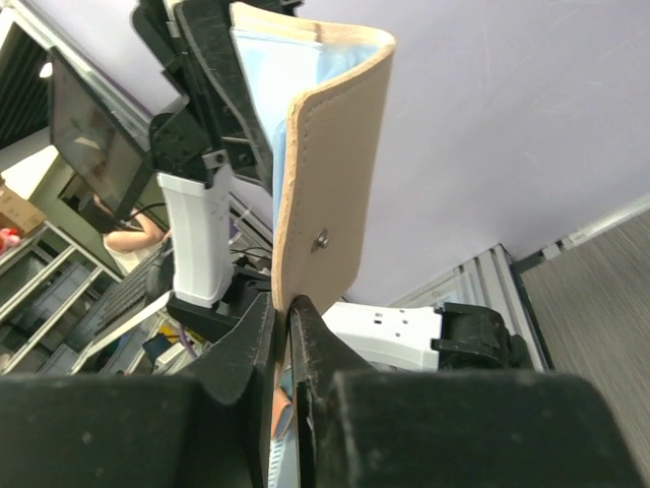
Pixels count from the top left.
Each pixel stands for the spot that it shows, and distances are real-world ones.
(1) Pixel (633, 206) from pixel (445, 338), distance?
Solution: 40.9 cm
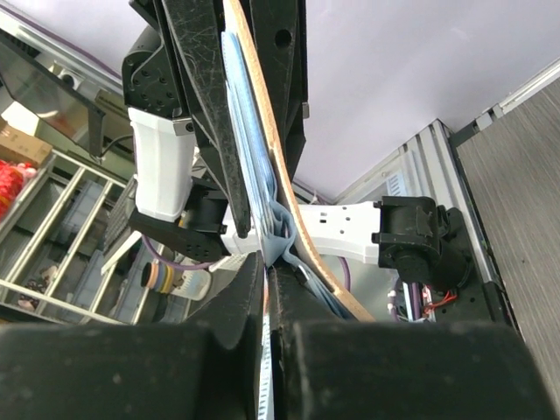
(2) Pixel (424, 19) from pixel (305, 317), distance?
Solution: 61.5 cm
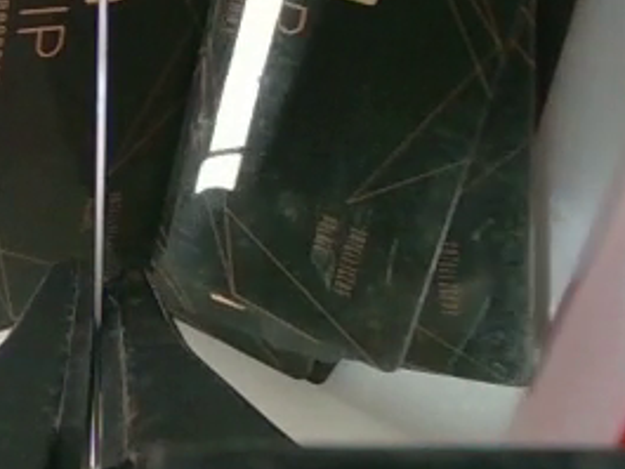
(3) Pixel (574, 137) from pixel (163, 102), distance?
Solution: 7.8 cm
